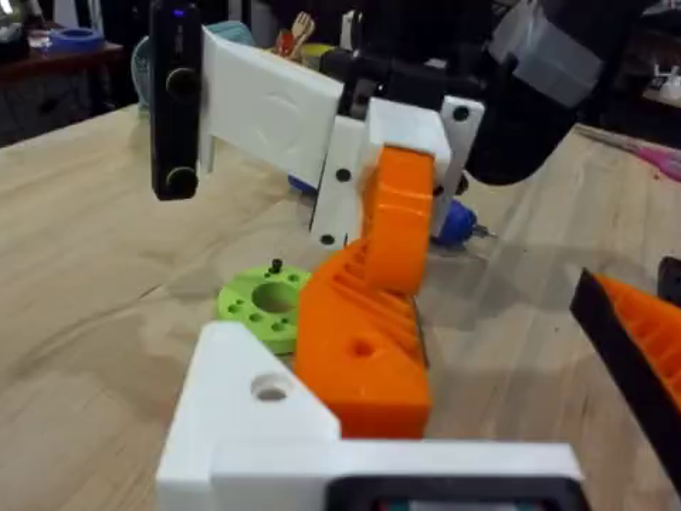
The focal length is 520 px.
Which lies at a shorter distance from the camera: the point at 646,362 or the point at 390,139? Format: JSON
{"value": "point at 646,362"}
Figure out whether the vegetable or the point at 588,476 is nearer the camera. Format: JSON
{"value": null}
